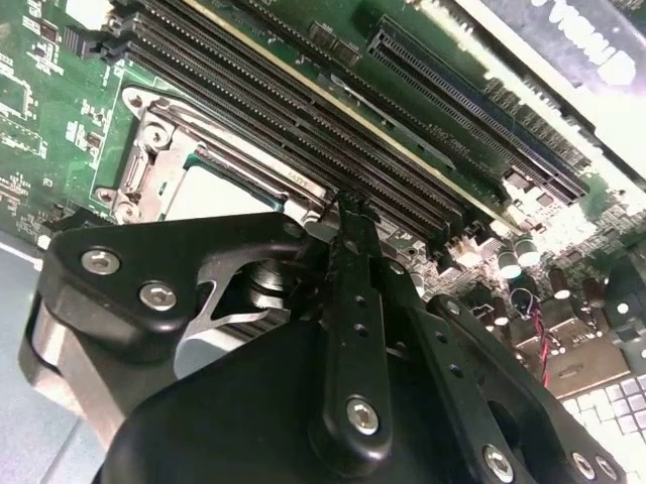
Distance, the surface at [389, 31] to the surface at [240, 31], in cm?
Answer: 4.4 cm.
how far is the surface at [478, 143] from the surface at [518, 163] in real life
[cm]
Answer: 1.5 cm.
I wonder if the surface at [574, 390] is further away from the camera than the surface at [389, 31].
Answer: Yep.
Is the distance from the camera to the surface at [360, 223] greater than the distance to the surface at [66, 277]?
Answer: Yep.
How far back from the lens is the surface at [240, 31], in cm?
Answer: 11.9 cm.
What distance is the surface at [518, 163] from the camera at, in cm?
Answer: 13.2 cm.
Could you estimate how far the surface at [478, 143] is from the camera, in cm?
Answer: 13.9 cm.
Estimate, in the real 3D scene, the distance from the surface at [574, 390] to the surface at [360, 223]. [cm]
Answer: 12.3 cm.
